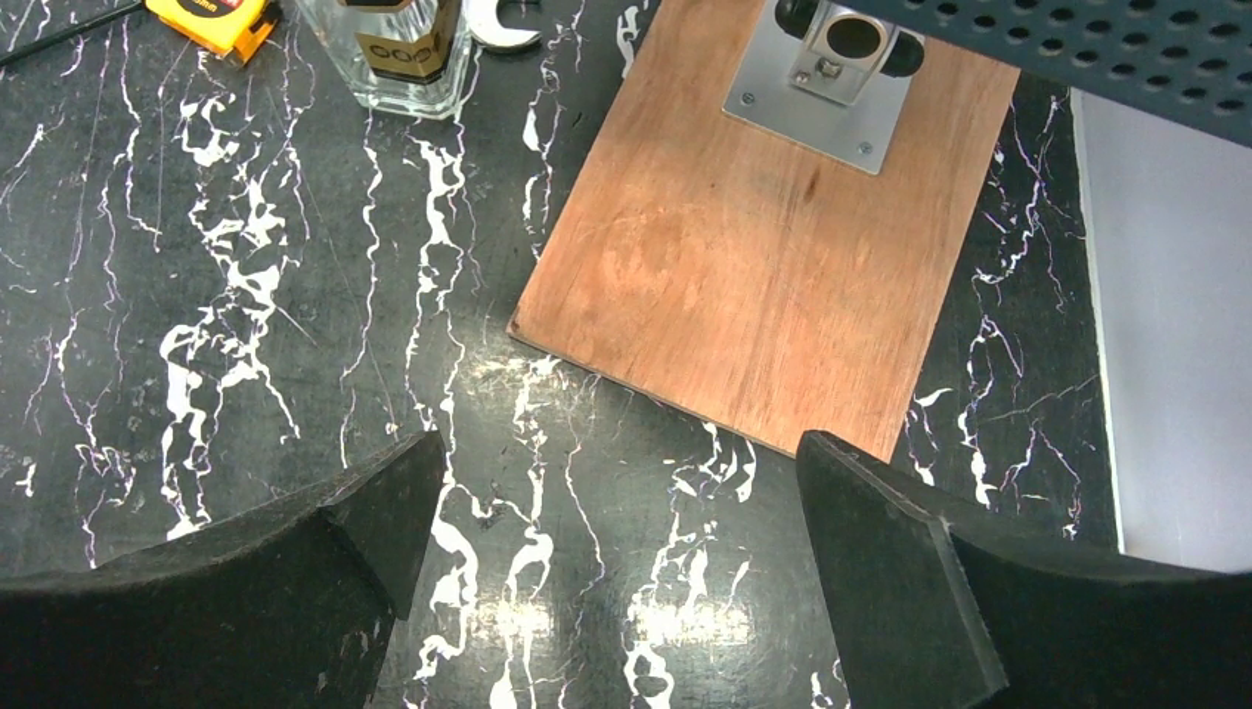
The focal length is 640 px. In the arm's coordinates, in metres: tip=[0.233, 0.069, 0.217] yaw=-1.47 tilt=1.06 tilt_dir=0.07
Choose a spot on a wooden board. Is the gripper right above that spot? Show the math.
Wooden board: at (741, 276)
Where the gripper would land: (600, 464)
Error right in the picture ~ 0.080 m
Error up in the picture ~ 0.102 m
Picture right, in the arm's axes = (cos(yaw), sin(yaw)) = (cos(-1.47), sin(-1.47)) = (0.101, -0.995)
Picture up, in the arm's axes = (-sin(yaw), cos(yaw)) = (0.995, 0.101)
Move = error right * picture right + error up * picture up = 0.080 * (0.101, -0.995) + 0.102 * (0.995, 0.101) = (0.110, -0.069) m
Target = tip + move = (0.233, 0.069) + (0.110, -0.069) = (0.343, 0.000) m
Length of the move = sqrt(0.110**2 + (-0.069)**2) = 0.130 m
Lined up (within 0.02 m)? 0.130 >= 0.02, so no
